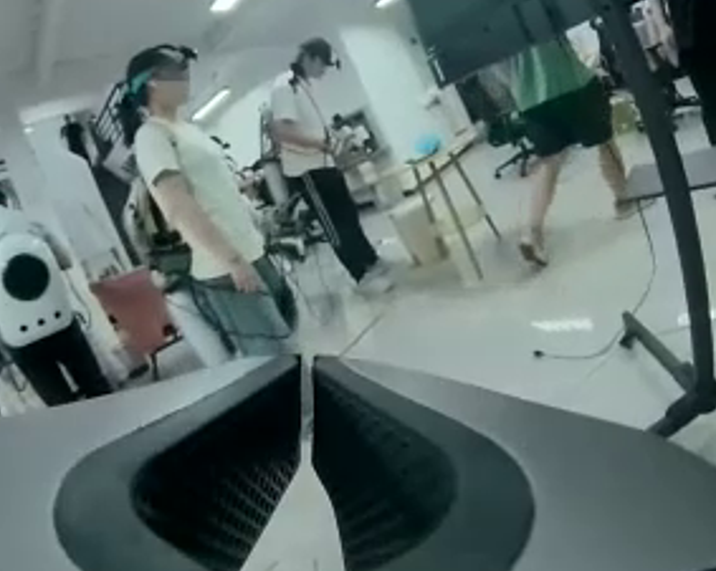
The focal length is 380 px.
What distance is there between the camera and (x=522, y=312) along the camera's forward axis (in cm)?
166.7

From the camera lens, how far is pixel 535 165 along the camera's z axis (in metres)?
3.472

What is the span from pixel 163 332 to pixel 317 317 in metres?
0.989

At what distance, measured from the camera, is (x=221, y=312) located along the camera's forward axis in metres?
1.362

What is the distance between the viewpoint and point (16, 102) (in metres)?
2.320

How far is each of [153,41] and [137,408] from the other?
168.63 inches

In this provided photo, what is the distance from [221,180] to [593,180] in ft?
8.363

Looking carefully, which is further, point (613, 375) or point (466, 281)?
point (466, 281)

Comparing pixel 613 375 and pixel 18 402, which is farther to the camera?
pixel 18 402

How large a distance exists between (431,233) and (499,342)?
1122 millimetres

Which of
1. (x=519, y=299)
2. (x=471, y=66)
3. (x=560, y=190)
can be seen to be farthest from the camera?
(x=560, y=190)

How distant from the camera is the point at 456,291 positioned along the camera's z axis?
2.088 metres

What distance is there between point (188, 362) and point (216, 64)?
10.940ft

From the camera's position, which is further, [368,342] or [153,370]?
[153,370]

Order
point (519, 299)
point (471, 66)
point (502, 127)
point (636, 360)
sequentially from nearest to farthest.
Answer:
point (471, 66) < point (636, 360) < point (519, 299) < point (502, 127)

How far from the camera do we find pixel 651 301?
1.291 metres

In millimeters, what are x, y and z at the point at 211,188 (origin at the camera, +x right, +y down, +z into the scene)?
(-495, -312, 1196)

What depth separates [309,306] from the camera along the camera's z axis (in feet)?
9.248

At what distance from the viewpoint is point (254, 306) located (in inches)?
53.56

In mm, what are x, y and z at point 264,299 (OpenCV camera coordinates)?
(-333, 57, 1376)

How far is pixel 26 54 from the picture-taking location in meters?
2.081

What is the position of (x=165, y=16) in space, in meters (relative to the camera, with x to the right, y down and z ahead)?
(-1.786, -2.406, 2.634)

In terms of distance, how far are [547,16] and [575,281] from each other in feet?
4.140
